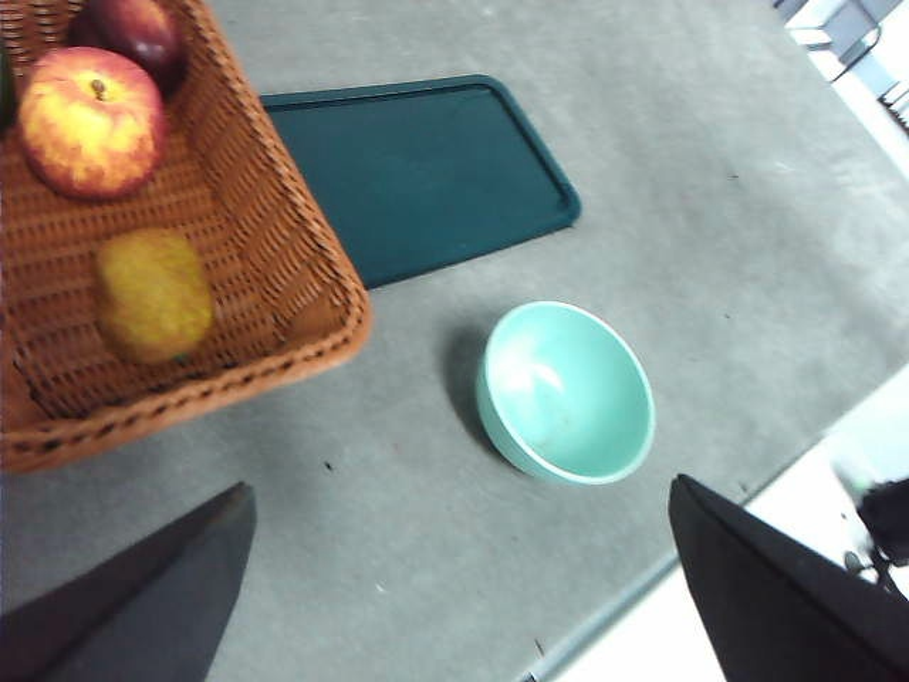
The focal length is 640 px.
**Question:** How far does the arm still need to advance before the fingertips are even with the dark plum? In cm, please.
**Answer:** 29.3

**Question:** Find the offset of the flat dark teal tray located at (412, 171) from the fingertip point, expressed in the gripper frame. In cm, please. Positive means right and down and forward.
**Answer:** -4.2, -2.0, +40.6

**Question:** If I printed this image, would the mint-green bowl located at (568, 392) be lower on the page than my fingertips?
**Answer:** no

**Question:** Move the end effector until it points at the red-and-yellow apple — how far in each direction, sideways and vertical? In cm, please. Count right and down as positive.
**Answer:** -18.6, -6.1

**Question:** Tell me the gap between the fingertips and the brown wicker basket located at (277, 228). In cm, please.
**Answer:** 29.3

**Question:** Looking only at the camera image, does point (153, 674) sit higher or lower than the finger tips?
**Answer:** lower

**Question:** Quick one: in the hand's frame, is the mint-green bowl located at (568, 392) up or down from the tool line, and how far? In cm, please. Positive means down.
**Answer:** +12.3

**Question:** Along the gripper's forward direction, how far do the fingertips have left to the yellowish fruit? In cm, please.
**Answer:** 19.5

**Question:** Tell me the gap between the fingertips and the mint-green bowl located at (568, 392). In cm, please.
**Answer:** 34.1

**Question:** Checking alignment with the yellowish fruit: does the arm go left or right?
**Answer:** left

